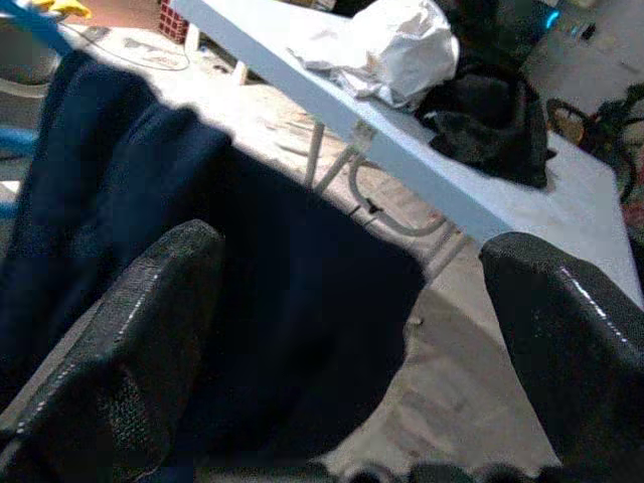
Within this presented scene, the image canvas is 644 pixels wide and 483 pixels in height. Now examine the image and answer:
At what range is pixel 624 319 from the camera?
64 millimetres

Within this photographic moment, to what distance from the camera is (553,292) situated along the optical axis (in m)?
0.073

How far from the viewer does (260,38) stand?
57.1 centimetres

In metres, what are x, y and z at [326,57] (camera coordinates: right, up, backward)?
(0.005, 0.250, -0.562)

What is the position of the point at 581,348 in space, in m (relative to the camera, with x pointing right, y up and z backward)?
(0.042, -0.018, -0.065)

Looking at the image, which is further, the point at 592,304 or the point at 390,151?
the point at 390,151

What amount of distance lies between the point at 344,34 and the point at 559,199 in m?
0.413

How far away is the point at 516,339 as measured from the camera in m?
0.085

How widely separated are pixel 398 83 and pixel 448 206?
0.631 ft

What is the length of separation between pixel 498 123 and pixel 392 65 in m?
0.187

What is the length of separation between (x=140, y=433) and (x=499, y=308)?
7.6 centimetres

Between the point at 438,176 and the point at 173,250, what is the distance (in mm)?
455

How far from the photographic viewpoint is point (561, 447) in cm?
7.2

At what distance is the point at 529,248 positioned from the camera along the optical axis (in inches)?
3.46

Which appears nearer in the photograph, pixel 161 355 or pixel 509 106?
pixel 161 355

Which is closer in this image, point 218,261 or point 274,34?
point 218,261

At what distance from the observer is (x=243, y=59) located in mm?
581

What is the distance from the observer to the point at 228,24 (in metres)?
0.576

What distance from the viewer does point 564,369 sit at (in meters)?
0.070

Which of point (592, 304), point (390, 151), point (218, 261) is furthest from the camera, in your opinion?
point (390, 151)

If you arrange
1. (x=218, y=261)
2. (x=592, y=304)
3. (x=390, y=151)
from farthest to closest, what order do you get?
1. (x=390, y=151)
2. (x=218, y=261)
3. (x=592, y=304)

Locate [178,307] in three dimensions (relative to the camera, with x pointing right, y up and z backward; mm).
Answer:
(-26, -13, -74)

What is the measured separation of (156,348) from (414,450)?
115.3cm
